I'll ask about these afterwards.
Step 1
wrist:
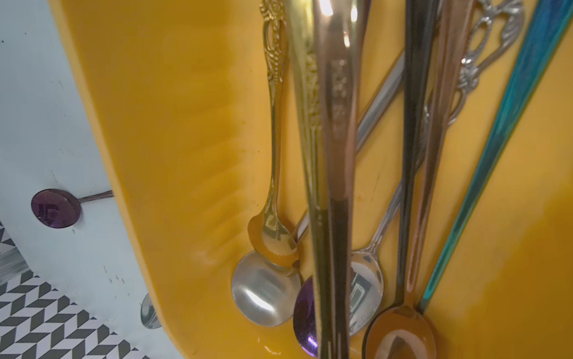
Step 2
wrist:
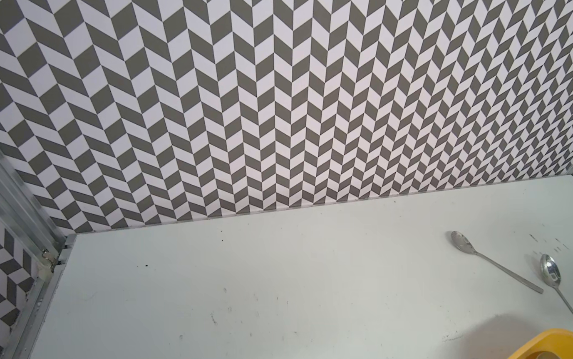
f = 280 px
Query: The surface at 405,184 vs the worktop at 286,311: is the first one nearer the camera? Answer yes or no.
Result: no
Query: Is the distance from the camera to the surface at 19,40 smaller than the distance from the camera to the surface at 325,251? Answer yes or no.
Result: yes
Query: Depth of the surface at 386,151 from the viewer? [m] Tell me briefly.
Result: Close to 0.522 meters.
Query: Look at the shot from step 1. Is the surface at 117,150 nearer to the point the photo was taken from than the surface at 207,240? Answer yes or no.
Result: yes
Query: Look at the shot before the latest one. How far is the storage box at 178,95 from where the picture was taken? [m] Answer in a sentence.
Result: The depth is 0.127 meters.
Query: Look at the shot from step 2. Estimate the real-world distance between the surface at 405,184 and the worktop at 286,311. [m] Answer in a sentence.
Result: That's roughly 0.364 meters.
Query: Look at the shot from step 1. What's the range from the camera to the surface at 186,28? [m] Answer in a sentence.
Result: It's 0.119 meters away.
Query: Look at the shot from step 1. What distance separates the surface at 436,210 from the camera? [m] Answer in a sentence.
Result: The surface at 436,210 sits about 0.118 meters away.
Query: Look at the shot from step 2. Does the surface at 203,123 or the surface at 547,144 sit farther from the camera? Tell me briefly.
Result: The surface at 547,144, I'd say.
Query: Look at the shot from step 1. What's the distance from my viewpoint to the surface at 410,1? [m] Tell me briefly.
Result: Around 0.093 meters.
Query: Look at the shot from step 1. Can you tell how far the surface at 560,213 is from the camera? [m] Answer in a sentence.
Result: I'd estimate 0.088 meters.
